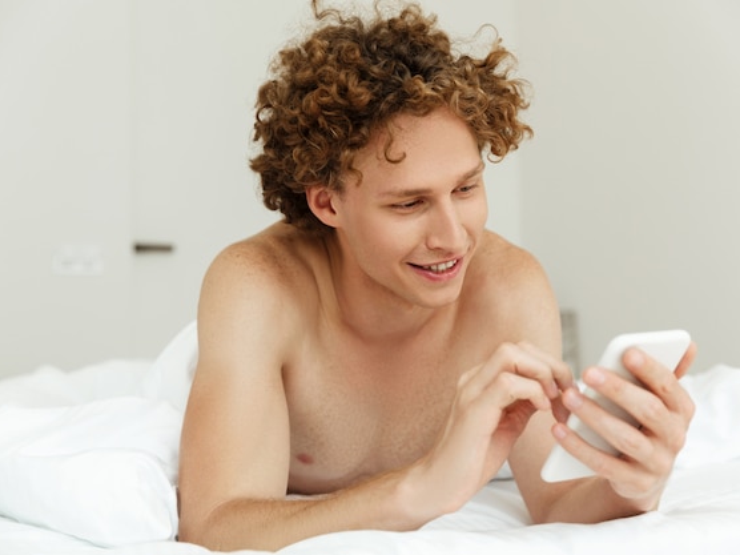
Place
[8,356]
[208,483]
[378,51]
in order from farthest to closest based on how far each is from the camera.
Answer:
1. [8,356]
2. [378,51]
3. [208,483]

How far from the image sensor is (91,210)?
152 inches

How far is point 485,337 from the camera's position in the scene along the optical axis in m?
1.61

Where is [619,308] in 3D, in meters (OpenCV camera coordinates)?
(0.96, 0.12, 3.86)

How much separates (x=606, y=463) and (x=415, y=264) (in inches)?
19.5

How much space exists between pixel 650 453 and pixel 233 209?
3.19 meters

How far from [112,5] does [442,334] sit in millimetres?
2679

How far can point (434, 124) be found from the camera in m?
1.45

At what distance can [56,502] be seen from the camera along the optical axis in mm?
1276

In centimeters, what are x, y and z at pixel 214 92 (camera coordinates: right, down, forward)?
(-62, -74, 405)

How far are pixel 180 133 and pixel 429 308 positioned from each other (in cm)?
264

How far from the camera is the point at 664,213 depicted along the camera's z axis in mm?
3550

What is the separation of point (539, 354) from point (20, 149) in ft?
10.4

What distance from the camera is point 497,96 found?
1.55 meters

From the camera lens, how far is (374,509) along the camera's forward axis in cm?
117

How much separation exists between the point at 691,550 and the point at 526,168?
11.9 feet

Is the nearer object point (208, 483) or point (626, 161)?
point (208, 483)

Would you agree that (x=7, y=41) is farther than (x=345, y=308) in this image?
Yes

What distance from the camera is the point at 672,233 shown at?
11.5ft

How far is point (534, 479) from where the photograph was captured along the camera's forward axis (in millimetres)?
1418

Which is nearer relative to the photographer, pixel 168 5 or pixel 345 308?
pixel 345 308

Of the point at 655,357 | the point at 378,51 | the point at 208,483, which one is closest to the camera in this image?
the point at 655,357

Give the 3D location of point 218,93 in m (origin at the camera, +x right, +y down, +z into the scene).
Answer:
(-0.61, -0.74, 4.06)
